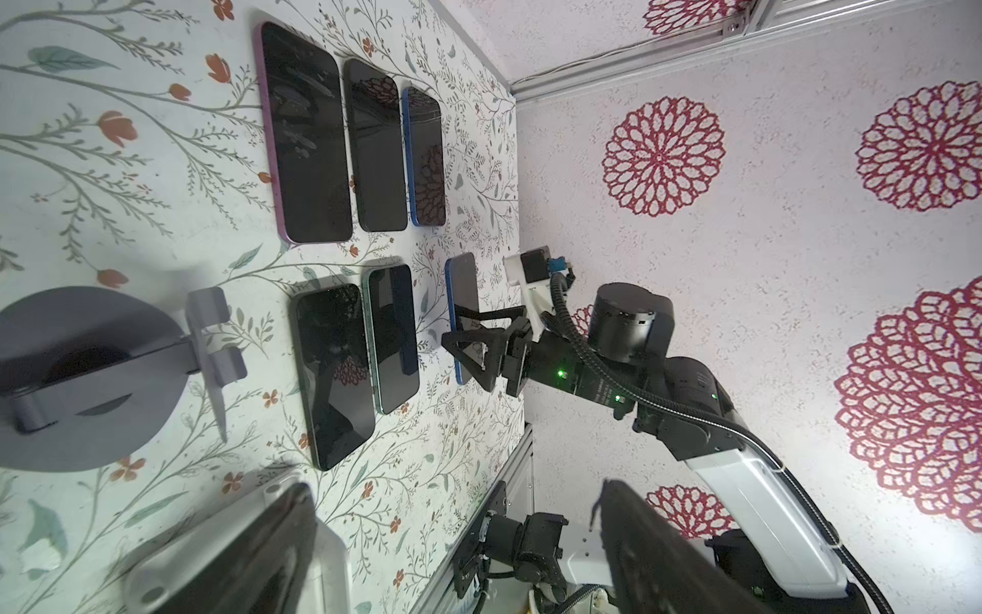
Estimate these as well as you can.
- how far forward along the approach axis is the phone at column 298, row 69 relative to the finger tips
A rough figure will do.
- 0.25 m
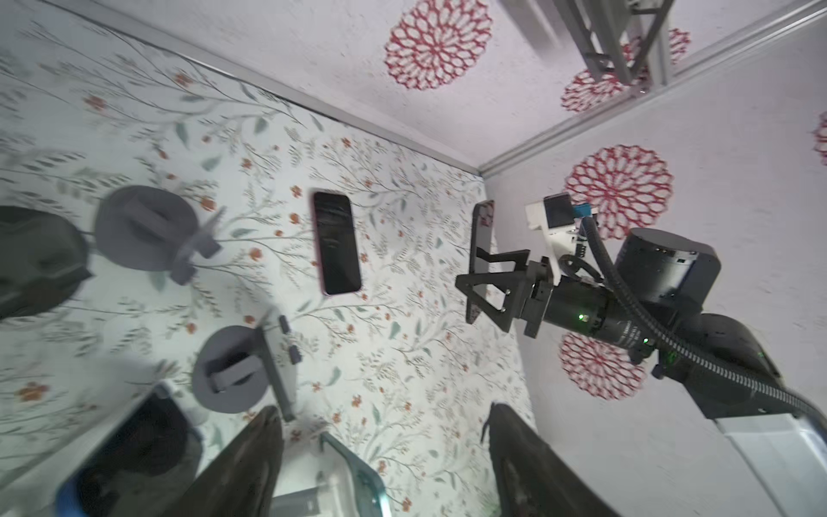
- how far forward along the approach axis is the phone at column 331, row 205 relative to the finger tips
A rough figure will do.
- 0.37 m
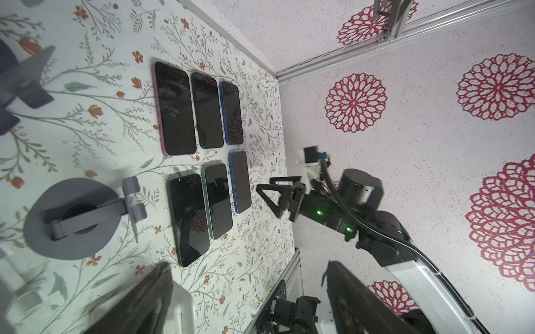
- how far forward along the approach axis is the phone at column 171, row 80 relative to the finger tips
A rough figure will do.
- 0.29 m
